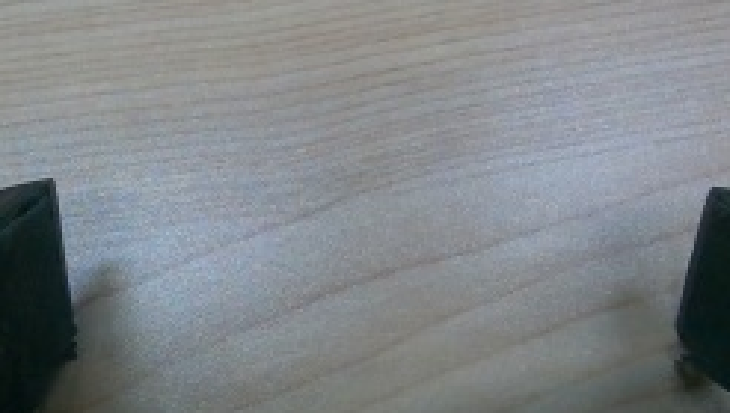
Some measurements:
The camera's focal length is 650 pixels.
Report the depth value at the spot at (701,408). around 9.6 cm
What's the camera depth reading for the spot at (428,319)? around 9.8 cm
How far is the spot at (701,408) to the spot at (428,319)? around 4.0 cm
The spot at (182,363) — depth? around 9.3 cm
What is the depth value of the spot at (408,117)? around 11.2 cm
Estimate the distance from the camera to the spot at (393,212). around 10.5 cm
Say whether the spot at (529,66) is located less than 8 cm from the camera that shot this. nope
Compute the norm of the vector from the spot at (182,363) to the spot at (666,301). around 7.4 cm
